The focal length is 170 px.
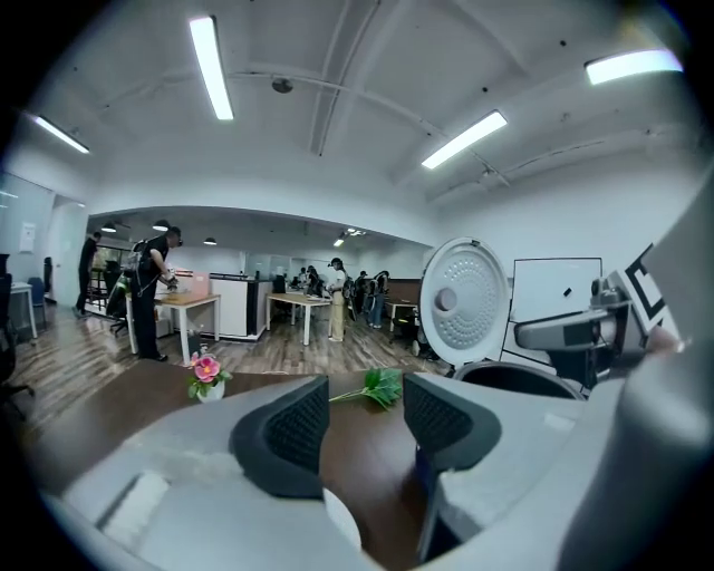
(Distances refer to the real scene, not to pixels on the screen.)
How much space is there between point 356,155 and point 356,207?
0.981 meters

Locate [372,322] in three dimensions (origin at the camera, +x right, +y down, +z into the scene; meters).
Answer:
(0.253, 0.798, 4.266)

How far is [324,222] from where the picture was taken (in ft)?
8.929

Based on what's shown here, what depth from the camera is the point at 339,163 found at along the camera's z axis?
2.595 metres

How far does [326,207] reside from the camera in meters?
2.627

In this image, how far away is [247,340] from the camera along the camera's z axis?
2.329 metres

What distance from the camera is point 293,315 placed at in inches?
142.92

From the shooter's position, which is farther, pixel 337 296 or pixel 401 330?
pixel 401 330

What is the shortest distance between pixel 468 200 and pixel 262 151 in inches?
149.21

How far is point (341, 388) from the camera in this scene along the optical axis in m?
0.525

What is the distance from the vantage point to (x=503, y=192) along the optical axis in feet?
6.621

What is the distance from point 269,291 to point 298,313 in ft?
3.845

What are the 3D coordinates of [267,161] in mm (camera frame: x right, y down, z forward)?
(-1584, -2188, 2175)

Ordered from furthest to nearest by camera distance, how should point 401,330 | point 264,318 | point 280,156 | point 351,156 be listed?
point 401,330 → point 264,318 → point 351,156 → point 280,156

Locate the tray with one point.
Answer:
(337,521)

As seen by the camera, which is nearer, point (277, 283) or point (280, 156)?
point (280, 156)

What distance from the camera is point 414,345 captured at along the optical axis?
2747mm

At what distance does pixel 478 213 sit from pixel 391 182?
1.743 m
